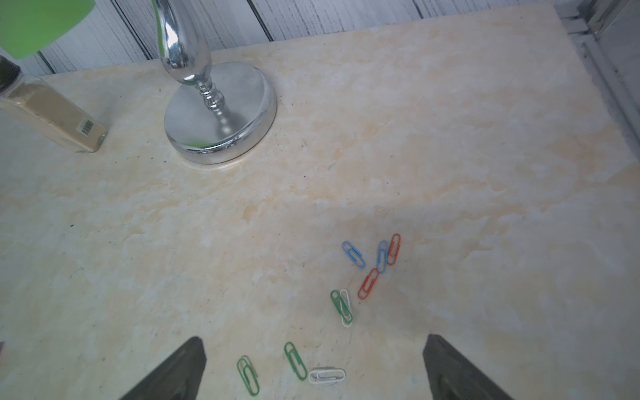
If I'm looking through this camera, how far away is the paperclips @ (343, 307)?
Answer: 18.6 centimetres
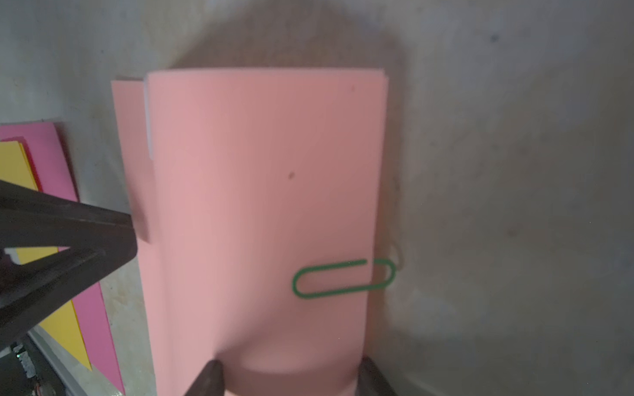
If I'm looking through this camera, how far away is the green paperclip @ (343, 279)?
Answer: 7.8 centimetres
